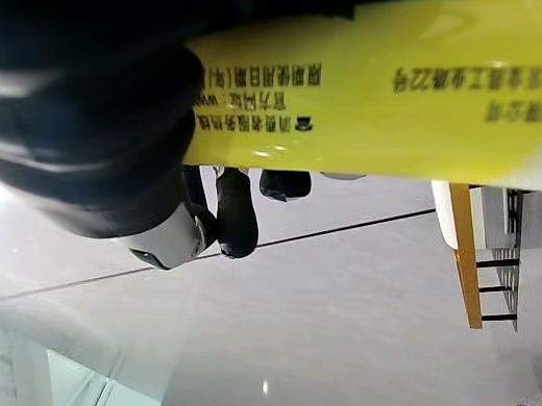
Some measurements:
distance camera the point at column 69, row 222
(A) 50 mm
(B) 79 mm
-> B
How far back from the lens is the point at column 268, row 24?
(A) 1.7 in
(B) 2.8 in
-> B
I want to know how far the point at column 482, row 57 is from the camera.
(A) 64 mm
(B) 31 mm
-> A
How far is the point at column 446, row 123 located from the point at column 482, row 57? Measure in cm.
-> 1.2 cm.
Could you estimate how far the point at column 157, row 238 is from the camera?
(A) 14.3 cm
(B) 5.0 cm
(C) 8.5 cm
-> C
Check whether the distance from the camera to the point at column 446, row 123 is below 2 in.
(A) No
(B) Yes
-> A
